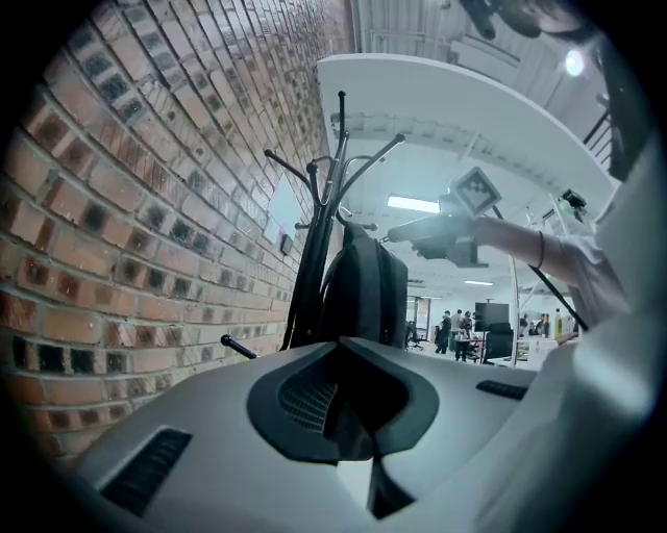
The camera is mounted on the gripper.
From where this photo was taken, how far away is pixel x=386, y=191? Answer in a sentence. The depth is 2.06 m.
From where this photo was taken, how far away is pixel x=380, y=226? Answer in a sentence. The depth is 2.89 m.
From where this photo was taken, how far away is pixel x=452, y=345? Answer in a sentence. The depth is 3.72 m.
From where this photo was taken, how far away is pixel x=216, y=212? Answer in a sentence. The depth is 0.36 m.
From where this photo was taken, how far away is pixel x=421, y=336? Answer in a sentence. The depth is 4.08 m.
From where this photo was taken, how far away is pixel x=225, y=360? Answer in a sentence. The depth is 0.42 m.
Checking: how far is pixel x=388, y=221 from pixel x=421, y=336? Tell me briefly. Roughly 3.62 m in a straight line.
